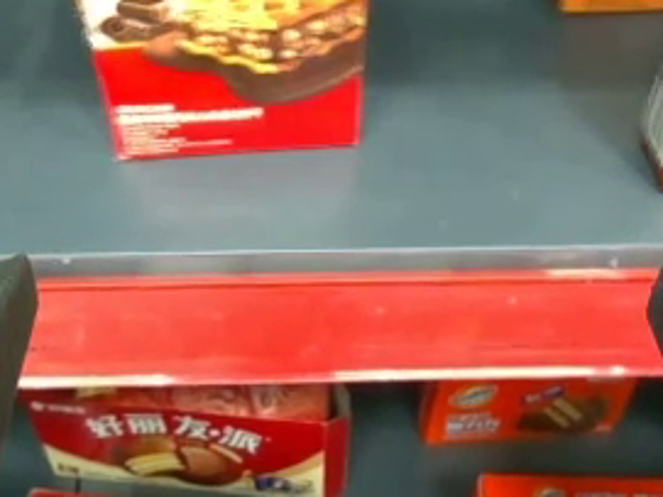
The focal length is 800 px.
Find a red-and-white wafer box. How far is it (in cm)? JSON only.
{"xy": [236, 6], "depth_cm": 27.2}
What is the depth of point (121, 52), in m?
0.279
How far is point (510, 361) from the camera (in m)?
0.287
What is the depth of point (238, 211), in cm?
29.1
